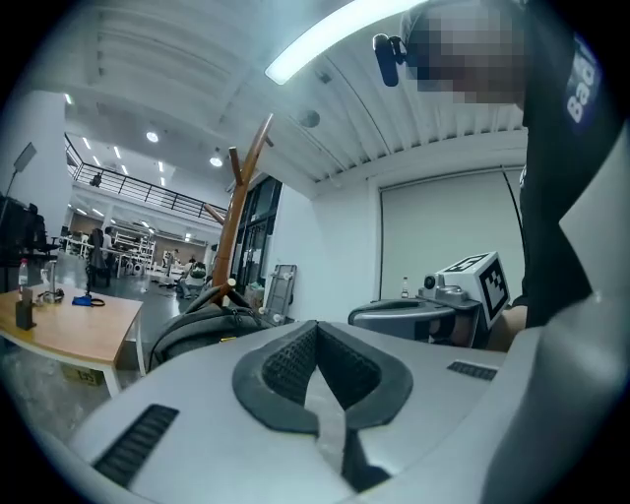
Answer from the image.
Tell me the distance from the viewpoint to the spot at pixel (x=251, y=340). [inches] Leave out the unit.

2.9

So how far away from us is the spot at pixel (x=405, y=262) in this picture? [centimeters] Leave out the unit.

163.9

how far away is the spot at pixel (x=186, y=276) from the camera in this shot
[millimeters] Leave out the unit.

2484

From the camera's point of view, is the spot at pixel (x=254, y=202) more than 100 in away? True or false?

True.

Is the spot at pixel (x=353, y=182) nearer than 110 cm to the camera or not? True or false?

False.

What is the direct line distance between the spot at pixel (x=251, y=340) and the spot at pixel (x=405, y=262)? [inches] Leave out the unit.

76.0

